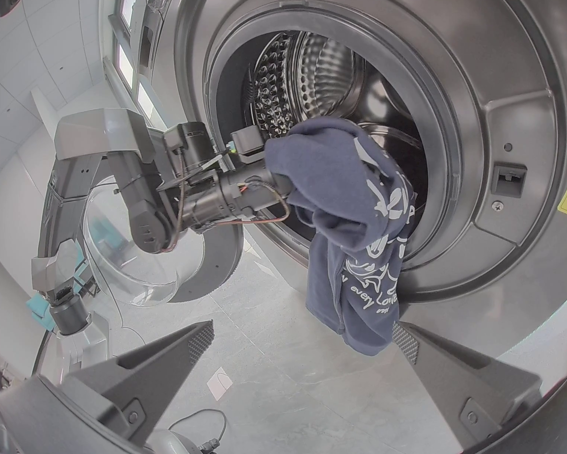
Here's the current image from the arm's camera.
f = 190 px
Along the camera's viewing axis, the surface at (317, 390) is 38.9 cm out.
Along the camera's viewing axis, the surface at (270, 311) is 64.7 cm out.
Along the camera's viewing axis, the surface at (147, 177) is 19.7 cm out.
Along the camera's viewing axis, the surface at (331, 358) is 43.9 cm out.
